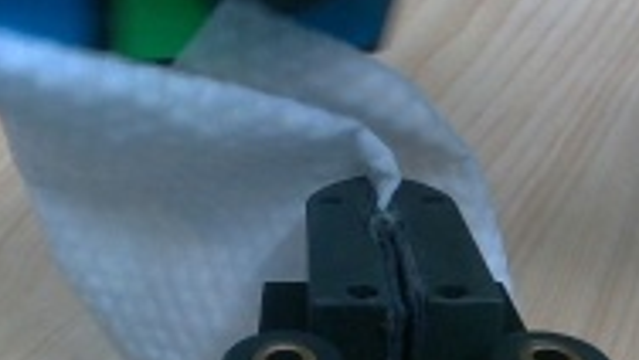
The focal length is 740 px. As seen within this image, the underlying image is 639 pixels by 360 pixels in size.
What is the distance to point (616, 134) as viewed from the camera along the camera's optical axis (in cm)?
25.4

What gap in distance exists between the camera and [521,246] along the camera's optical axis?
22.1cm

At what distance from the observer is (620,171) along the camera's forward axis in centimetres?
24.3

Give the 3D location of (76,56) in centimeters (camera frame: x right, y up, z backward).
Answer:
(-2.8, 1.4, -8.4)

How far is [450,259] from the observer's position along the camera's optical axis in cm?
8.7

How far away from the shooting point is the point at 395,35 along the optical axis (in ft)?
0.93

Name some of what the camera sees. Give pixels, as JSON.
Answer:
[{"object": "white wet wipe", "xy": [164, 202]}]

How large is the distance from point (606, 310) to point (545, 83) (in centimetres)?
9.6

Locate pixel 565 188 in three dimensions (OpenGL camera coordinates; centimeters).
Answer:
(7.8, -0.3, -23.7)

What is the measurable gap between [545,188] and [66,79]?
18.3 cm

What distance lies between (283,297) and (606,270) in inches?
6.13

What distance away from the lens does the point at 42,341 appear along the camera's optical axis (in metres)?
0.19

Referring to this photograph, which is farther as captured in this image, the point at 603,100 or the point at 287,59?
the point at 603,100

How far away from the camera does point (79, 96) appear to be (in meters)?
0.09

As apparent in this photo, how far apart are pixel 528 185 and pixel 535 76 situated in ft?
0.18

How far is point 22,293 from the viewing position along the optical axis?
20.0cm
